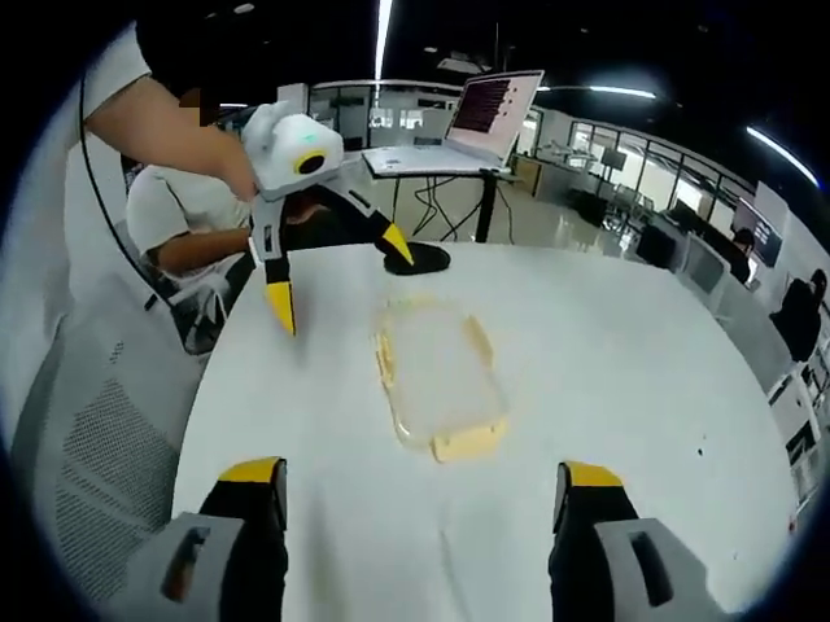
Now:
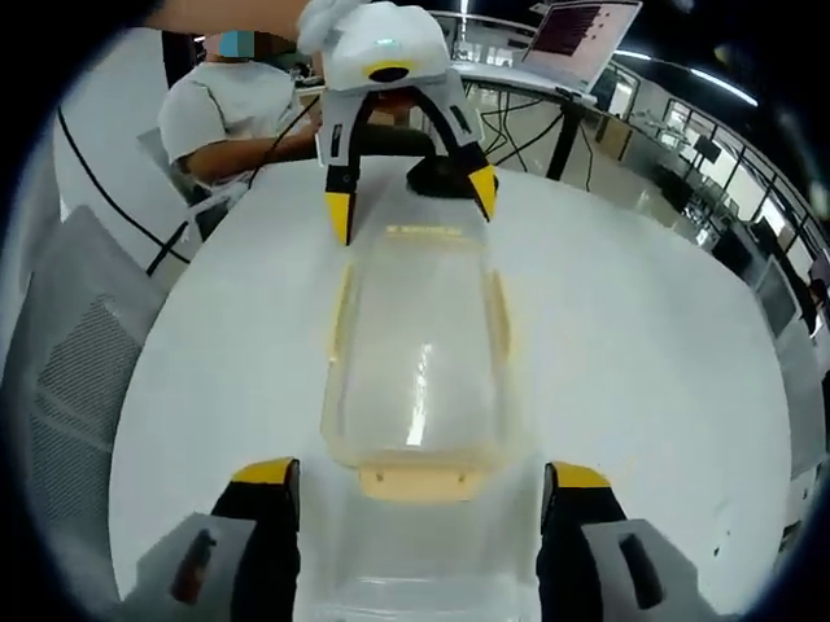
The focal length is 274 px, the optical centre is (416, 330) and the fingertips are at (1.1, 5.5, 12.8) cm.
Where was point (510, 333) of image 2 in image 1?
[491, 352]
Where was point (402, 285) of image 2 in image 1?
[413, 338]
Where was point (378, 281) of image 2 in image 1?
[396, 338]
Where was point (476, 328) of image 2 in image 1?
[469, 353]
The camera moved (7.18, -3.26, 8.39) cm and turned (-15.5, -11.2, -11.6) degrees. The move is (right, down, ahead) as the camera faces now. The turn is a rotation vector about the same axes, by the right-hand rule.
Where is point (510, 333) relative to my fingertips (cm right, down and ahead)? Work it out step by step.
Same point in image 1: (491, 352)
Lens distortion: small
Corrected for the turn = (491, 352) rotated by (15.5, 11.2, 11.6) degrees = (555, 298)
Shift in x = 555 - 510 = 45 px
Pixels from centre = 555 - 416 = 139 px
Depth = (focal length * move right - pixels from centre * move ahead) / shift = (274 * 7.18 - 139 * 8.39) / 45 = (1967.32 - 1166.21) / 45 = 801.11 / 45 = 17.8 cm
Right of the camera: about 6.4 cm
Down from the camera: about 0.2 cm
Offset = (right, down, depth) - fingertips = (6.4, 0.2, 17.8) - (1.1, 5.5, 12.8) = (5.3, -5.3, 5.0) cm
Between the fingers? no
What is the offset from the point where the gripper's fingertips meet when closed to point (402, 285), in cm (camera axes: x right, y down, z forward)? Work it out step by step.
Same point in image 1: (413, 338)
Lens distortion: small
Corrected for the turn = (413, 338) rotated by (15.5, 11.2, 11.6) degrees = (474, 267)
Shift in x = 474 - 402 = 72 px
Pixels from centre = 474 - 416 = 58 px
Depth = (focal length * move right - pixels from centre * move ahead) / shift = (274 * 7.18 - 58 * 8.39) / 72 = (1967.32 - 486.62) / 72 = 1480.7 / 72 = 20.6 cm
Right of the camera = (x - centre x) * depth / focal length = (402 - 416) * 20.6 / 274 = -1.1 cm
Down from the camera = (y - centre y) * depth / focal length = (285 - 330) * 20.6 / 274 = -3.4 cm
Offset = (right, down, depth) - fingertips = (-1.1, -3.4, 20.6) - (1.1, 5.5, 12.8) = (-2.2, -8.9, 7.8) cm
Between the fingers? no
